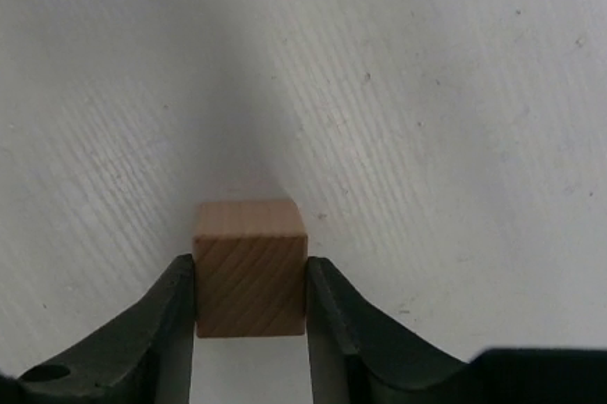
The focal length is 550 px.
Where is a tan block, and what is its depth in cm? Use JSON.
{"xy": [249, 251], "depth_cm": 13.9}
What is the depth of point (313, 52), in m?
0.165
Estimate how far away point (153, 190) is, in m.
0.172
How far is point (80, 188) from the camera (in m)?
0.171
